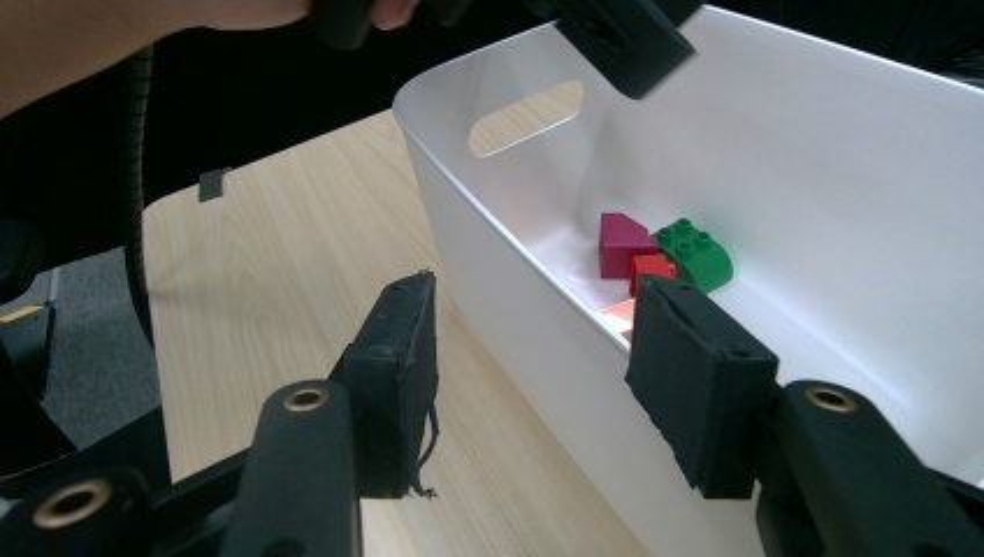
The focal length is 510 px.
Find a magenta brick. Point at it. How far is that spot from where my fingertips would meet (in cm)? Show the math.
Where the fingertips would meet: pixel (531, 307), depth ≈ 11.2 cm
Magenta brick: pixel (627, 242), depth ≈ 31.0 cm
Ahead = object depth - fingertip depth = 31.0 - 11.2 = 19.8 cm
Right of the fingertips ≈ 7.5 cm
Down from the fingertips ≈ -2.8 cm
Distance = √(ahead² + right² + down²) = √(19.8² + 7.5² + (-2.8)²) = 21.4 cm
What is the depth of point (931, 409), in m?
0.243
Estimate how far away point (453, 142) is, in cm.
27.8
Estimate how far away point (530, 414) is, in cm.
28.1
